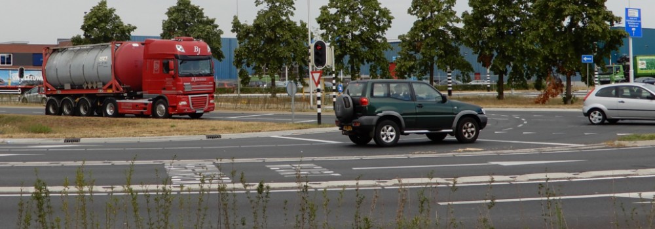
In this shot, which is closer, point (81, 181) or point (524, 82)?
point (81, 181)

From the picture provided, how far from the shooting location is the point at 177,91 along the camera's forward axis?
33.4m

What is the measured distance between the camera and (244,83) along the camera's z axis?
55.0 m

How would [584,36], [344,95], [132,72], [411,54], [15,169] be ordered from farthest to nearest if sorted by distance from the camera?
[411,54] > [584,36] > [132,72] > [344,95] > [15,169]

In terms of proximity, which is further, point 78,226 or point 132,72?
point 132,72

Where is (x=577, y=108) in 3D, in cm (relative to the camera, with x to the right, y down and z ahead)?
(1253, -28, 3972)

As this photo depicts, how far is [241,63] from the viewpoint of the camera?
177ft

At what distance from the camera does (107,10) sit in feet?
208

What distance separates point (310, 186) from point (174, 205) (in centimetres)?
220

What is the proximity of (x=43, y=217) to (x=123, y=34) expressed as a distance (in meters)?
59.9

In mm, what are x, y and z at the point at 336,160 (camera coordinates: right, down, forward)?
(176, 919, 15773)

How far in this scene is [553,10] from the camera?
4300 cm

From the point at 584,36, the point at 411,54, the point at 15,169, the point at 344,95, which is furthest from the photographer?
the point at 411,54

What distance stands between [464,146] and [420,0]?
33233 mm

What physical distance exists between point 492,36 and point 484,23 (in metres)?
1.36

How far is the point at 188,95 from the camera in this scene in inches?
1330

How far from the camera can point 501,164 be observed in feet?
47.2

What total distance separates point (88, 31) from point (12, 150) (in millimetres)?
45178

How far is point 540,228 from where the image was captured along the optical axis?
8.13 metres

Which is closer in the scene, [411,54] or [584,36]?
[584,36]

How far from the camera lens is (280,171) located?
13797 millimetres

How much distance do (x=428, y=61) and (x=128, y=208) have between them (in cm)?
4279

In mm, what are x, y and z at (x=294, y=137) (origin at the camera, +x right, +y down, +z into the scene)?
(-994, 698, 23797)
